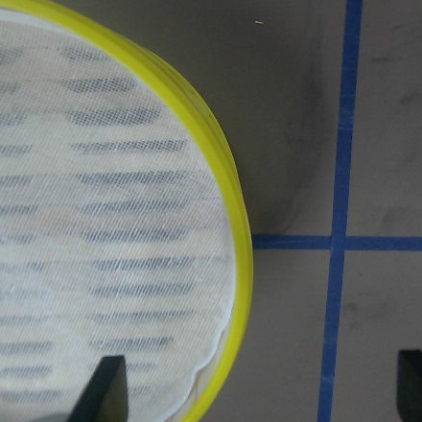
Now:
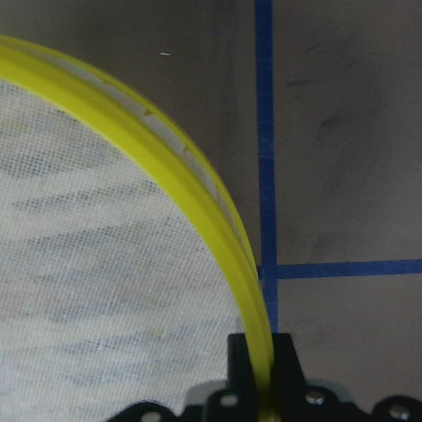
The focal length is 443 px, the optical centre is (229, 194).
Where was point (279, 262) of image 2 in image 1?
[348, 233]
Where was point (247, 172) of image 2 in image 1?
[326, 142]
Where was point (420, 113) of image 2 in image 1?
out of view
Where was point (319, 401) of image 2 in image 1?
on the gripper
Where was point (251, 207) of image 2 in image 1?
[326, 177]
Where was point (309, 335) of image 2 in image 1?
[370, 308]
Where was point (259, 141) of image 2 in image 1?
[340, 113]
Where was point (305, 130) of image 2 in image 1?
[384, 105]
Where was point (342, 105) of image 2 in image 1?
out of view
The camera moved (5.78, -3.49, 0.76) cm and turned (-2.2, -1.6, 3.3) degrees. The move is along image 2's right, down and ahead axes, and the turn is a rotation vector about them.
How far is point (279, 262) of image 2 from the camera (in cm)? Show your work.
In image 1: (348, 233)
Lens distortion: small
Corrected for the turn = (348, 233) rotated by (2.2, 1.6, -3.3) degrees = (363, 209)
Disparity in x = 363 - 279 = 84 px
Pixels from centre = 363 - 229 = 134 px
Depth = (focal length * move right - pixels from centre * move ahead) / disparity = (443 * 5.78 - 134 * 0.76) / 84 = (2560.54 - 101.84) / 84 = 2458.7 / 84 = 29.3 cm
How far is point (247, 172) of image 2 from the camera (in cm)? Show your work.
In image 1: (326, 142)
Lens distortion: small
Corrected for the turn = (326, 142) rotated by (2.2, 1.6, -3.3) degrees = (336, 118)
Disparity in x = 336 - 247 = 89 px
Pixels from centre = 336 - 229 = 107 px
Depth = (focal length * move right - pixels from centre * move ahead) / disparity = (443 * 5.78 - 107 * 0.76) / 89 = (2560.54 - 81.32) / 89 = 2479.22 / 89 = 27.9 cm
